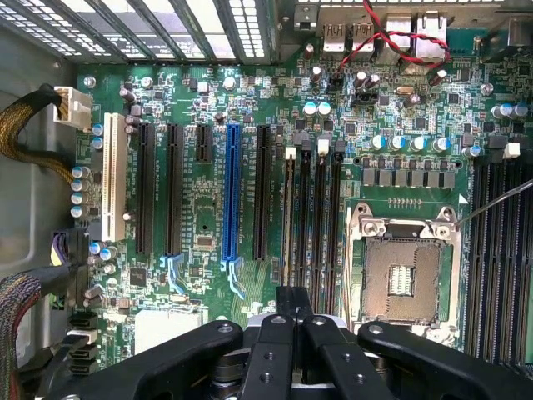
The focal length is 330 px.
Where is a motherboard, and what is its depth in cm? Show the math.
Location: (231, 182)
Edges: (73, 207), (480, 190)
Size in pixels = √((480 − 73)² + (207 − 190)²) = 407 px
Real size ≈ 27.5 cm
Depth = focal length × real size ÷ size in pixels = 330 × 27.5 ÷ 407 = 22.3 cm
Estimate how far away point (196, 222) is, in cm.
23.0
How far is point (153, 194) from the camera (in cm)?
23.0
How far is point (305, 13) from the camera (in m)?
0.191
